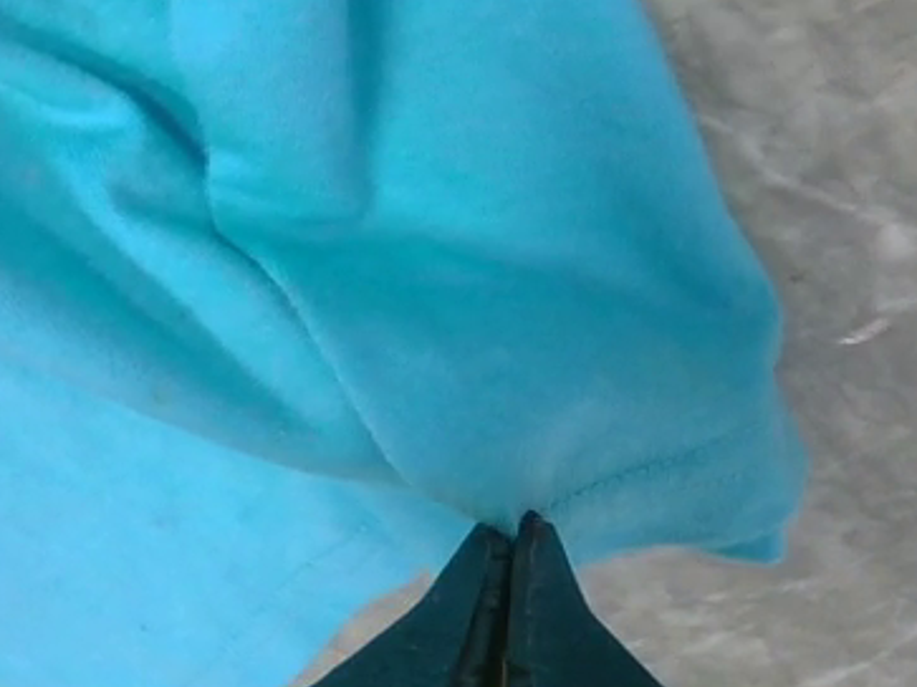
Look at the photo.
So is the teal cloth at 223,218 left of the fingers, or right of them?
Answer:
left
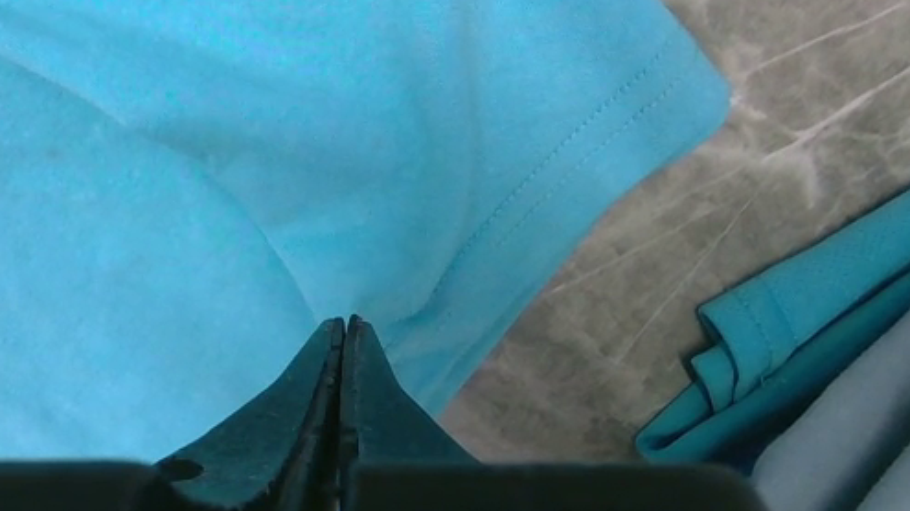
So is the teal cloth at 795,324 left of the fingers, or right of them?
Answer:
right
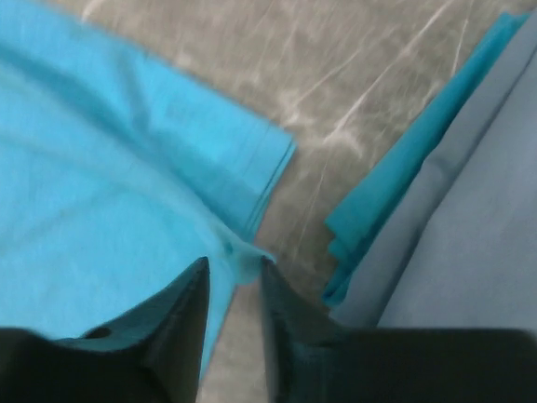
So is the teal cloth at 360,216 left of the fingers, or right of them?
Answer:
right
